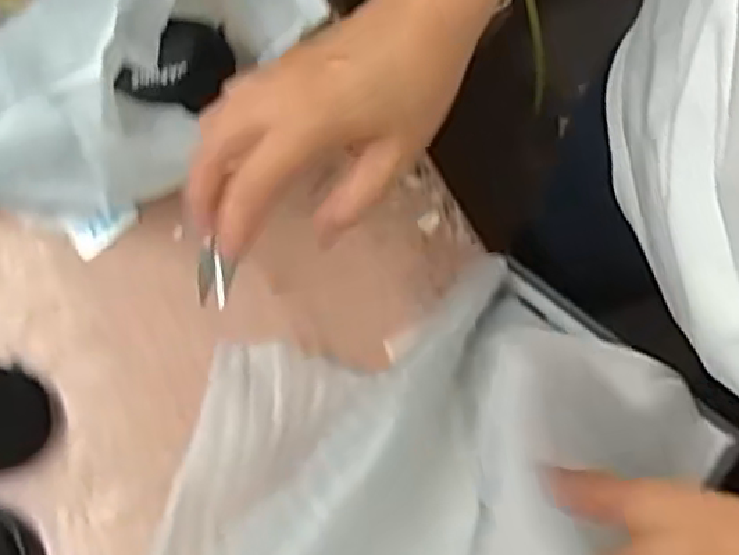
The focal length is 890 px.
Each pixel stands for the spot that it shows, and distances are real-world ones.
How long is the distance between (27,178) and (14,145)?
2.5 centimetres

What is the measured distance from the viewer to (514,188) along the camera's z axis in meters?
0.983

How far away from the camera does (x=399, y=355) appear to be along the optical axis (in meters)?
0.560

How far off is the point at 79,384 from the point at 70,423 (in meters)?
0.024

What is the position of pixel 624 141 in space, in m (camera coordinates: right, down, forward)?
(0.148, -0.081, 0.514)

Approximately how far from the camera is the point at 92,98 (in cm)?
47.3

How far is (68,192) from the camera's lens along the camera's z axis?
56.7 centimetres

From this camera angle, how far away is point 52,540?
0.555 meters

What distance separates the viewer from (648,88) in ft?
1.523

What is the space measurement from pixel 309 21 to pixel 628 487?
0.307m

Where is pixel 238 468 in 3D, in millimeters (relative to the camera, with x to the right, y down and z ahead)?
(-74, 104, 518)

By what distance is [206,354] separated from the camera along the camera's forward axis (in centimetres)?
58.1

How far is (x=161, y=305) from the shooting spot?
1.934ft

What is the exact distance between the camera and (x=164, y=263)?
0.596 meters

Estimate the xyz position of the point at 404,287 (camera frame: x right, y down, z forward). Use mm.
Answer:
(23, 3, 586)

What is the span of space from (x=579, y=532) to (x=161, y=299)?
1.021 ft
